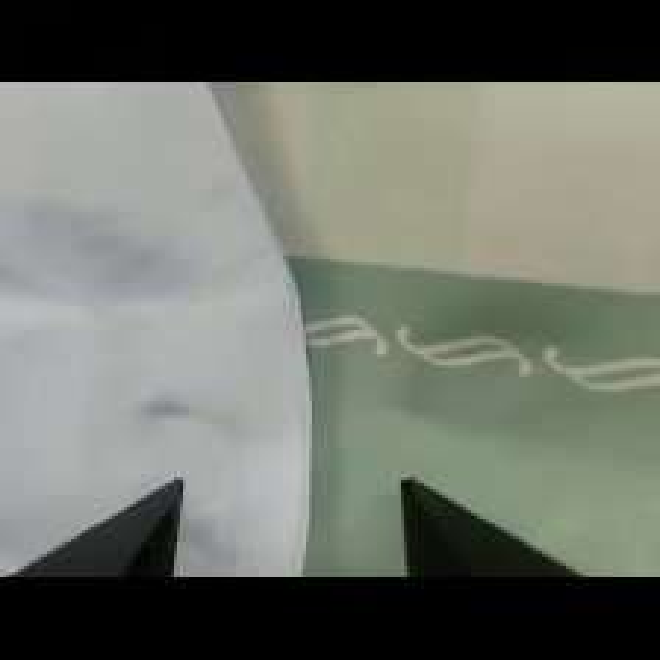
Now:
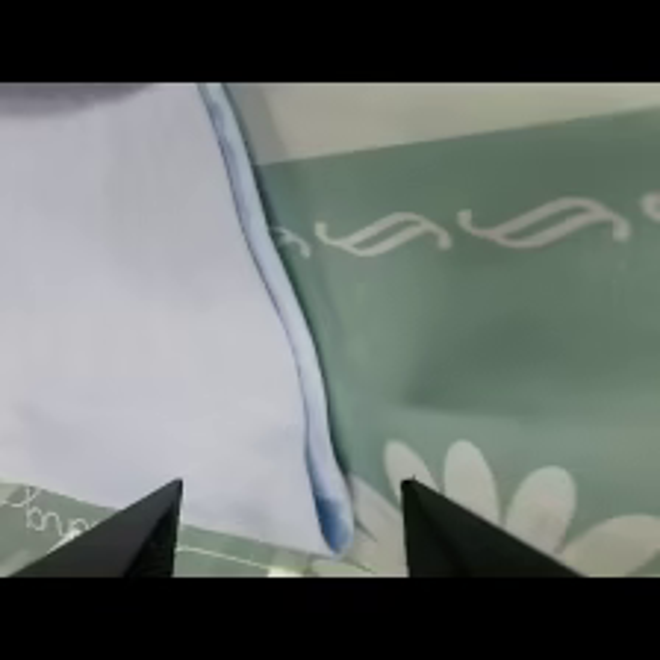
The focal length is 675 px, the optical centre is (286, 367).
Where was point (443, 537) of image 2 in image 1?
on the gripper
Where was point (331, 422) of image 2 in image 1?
out of view
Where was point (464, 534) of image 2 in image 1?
on the gripper
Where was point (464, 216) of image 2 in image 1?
moved
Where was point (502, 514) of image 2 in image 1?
out of view
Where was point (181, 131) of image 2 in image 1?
out of view
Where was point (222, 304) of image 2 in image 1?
out of view
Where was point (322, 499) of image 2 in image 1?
out of view
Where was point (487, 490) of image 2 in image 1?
out of view
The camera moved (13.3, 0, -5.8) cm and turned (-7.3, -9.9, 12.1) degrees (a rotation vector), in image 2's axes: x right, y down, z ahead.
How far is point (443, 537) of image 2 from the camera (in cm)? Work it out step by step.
Match in image 1: it moves with the camera, so can't triangulate
Depth by eye ≈ 16.0 cm
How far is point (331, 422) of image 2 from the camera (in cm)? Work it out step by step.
Match in image 1: out of view, so can't triangulate
Depth by eye ≈ 19.0 cm
